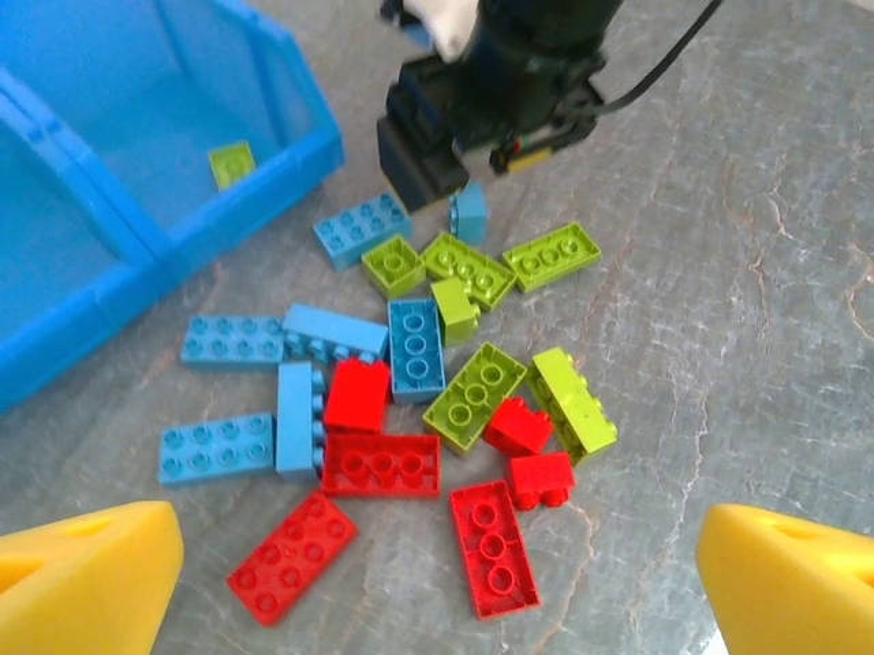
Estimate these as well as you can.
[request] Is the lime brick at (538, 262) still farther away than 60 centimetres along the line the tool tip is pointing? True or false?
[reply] false
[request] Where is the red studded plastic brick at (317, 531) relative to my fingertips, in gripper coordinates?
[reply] left 6.3 centimetres / down 14.8 centimetres / forward 13.8 centimetres
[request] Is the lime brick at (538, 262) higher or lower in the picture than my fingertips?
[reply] higher
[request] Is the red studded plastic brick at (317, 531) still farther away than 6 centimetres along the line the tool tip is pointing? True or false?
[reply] true
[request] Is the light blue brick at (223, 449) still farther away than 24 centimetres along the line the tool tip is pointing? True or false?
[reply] false
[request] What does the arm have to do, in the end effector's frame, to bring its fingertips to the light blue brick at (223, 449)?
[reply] left 12.0 centimetres / down 12.0 centimetres / forward 17.0 centimetres
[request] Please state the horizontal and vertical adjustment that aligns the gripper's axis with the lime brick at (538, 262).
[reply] right 7.1 centimetres / down 5.1 centimetres
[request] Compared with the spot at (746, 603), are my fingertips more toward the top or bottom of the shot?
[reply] top
